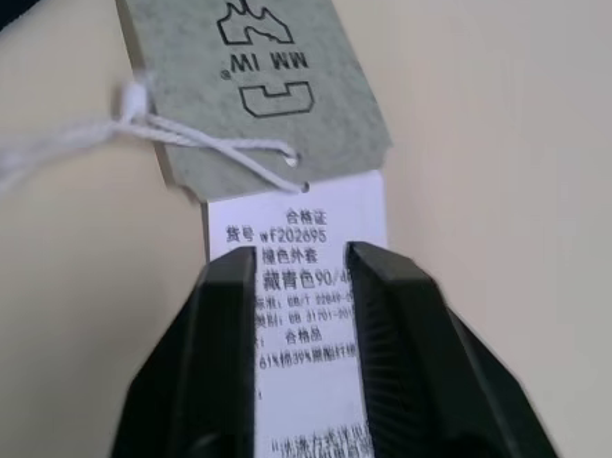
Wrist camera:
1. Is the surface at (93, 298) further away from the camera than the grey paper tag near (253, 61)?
No.
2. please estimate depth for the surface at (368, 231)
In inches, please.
6.3
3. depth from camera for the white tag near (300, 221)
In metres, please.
0.146
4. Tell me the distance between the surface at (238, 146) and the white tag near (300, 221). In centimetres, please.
2.6
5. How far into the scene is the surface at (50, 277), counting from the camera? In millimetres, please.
108
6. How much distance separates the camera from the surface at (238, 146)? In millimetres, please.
136
